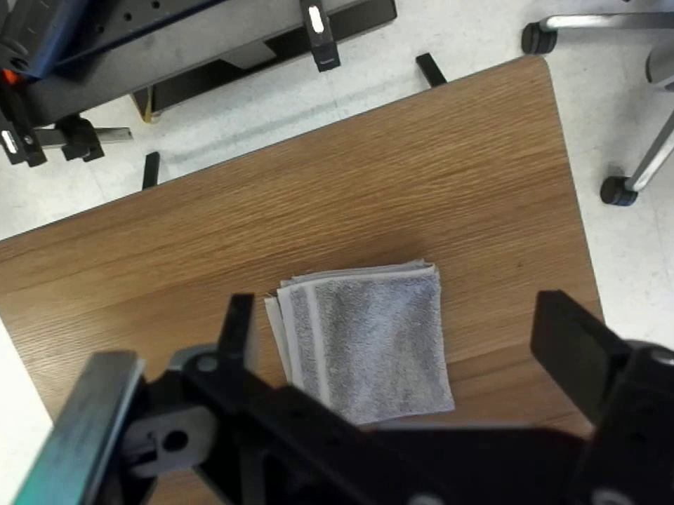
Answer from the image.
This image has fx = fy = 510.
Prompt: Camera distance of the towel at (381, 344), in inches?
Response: 21.6 in.

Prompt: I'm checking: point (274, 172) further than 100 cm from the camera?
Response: No.

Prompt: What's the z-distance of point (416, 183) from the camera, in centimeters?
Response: 51.5 cm.

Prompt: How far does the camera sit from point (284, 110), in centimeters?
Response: 116.5 cm.

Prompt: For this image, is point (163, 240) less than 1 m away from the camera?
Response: Yes.

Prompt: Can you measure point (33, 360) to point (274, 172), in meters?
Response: 0.358 m.

